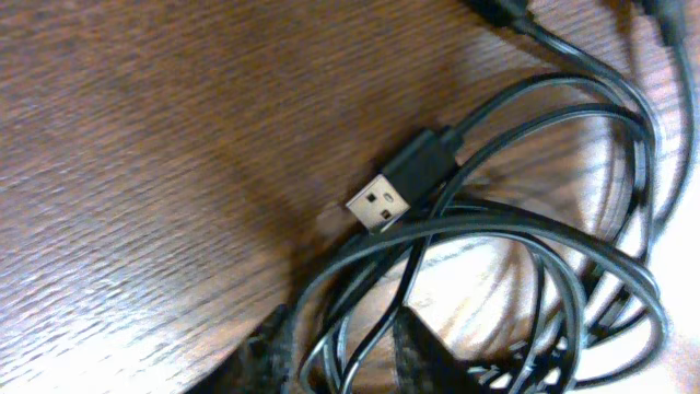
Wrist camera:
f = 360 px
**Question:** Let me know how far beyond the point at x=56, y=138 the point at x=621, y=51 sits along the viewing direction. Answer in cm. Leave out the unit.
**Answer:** 3.9

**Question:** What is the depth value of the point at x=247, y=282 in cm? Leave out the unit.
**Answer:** 9.8

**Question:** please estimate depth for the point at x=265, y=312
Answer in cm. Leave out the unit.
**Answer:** 10.4

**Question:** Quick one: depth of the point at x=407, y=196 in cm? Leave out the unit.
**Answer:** 9.9

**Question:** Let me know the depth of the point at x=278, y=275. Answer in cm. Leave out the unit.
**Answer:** 10.0

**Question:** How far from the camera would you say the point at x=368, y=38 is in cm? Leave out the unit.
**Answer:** 8.4

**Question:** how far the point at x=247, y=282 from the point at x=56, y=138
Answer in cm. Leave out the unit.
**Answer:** 5.4

